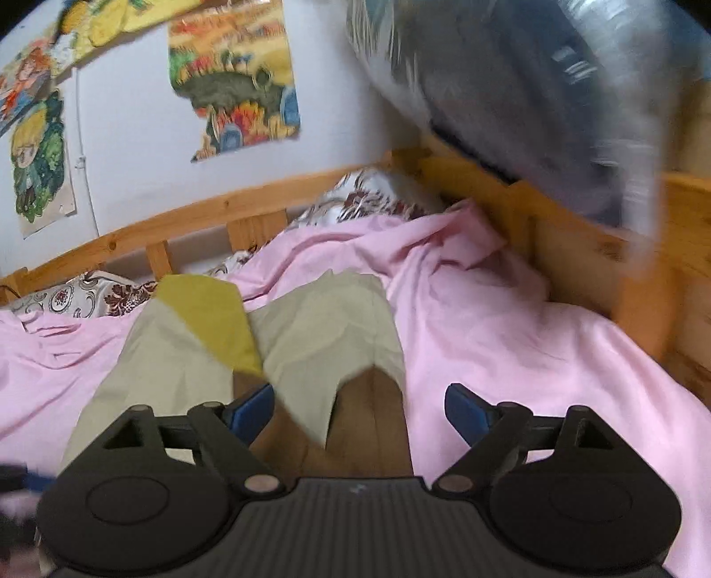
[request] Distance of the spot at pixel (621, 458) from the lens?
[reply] Around 5 centimetres.
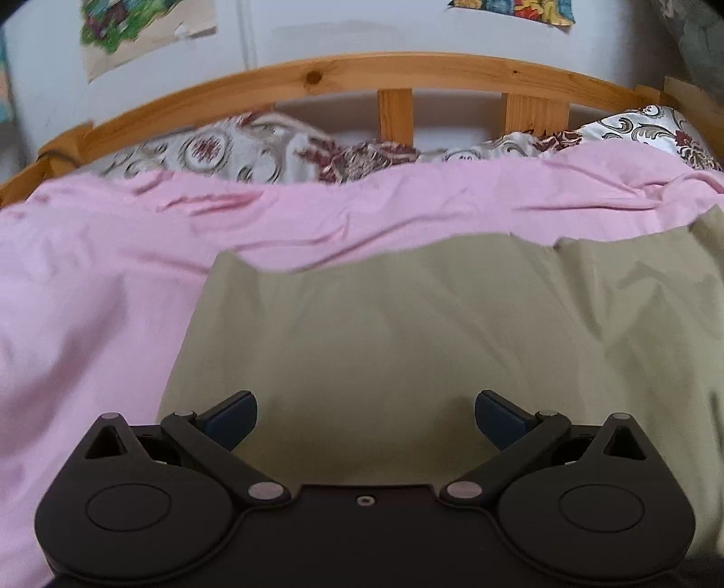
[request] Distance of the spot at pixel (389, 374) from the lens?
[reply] Around 19 centimetres.
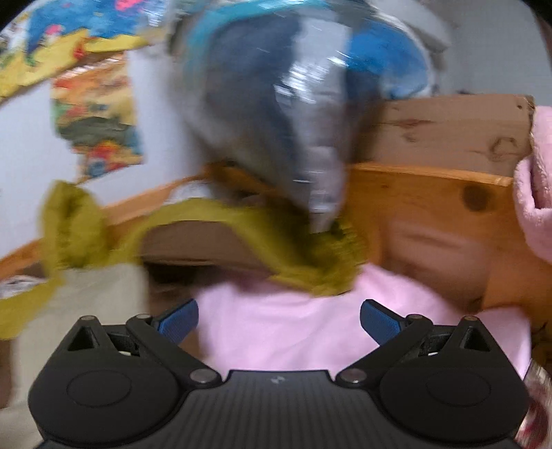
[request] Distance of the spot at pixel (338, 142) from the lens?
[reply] Around 20 centimetres.
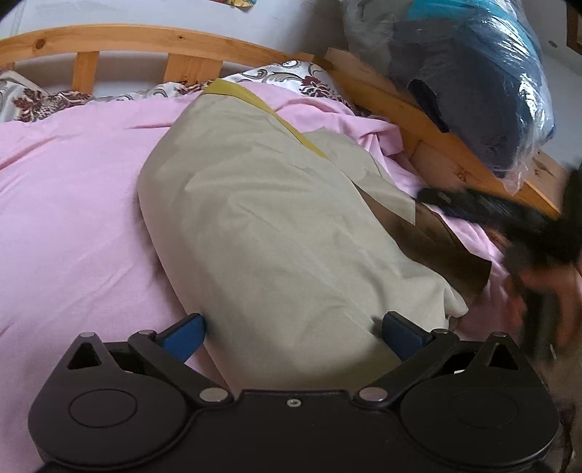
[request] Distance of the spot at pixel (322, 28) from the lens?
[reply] Around 53 centimetres.
